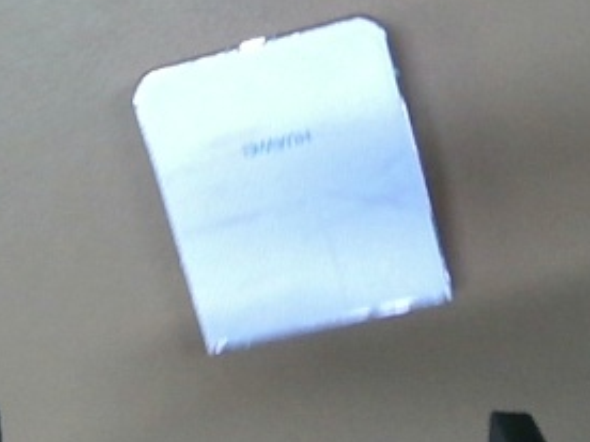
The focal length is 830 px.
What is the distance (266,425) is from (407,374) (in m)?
0.047

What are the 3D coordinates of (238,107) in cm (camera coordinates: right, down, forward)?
(-1.6, -3.3, 23.5)

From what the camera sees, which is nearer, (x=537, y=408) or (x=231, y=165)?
(x=231, y=165)

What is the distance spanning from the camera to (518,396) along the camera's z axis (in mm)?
261

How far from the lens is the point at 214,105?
236 millimetres

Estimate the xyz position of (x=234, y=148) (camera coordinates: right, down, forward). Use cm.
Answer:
(-1.8, -2.1, 23.8)

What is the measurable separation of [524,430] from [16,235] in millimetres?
174

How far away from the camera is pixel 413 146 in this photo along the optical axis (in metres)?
0.236

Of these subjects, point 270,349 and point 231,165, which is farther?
point 270,349

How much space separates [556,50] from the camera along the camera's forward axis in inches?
9.34

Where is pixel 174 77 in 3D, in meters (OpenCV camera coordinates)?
(-0.035, -0.041, 0.235)

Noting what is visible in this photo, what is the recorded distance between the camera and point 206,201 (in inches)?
9.52

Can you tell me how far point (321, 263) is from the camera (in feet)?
0.804

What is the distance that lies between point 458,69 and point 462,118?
0.048 ft

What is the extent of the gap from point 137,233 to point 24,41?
6.8 centimetres

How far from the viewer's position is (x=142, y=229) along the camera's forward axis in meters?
0.256

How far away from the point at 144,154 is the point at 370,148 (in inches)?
2.72

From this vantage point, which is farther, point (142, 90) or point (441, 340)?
point (441, 340)

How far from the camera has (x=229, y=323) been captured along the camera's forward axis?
0.826 ft

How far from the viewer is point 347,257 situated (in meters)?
0.244
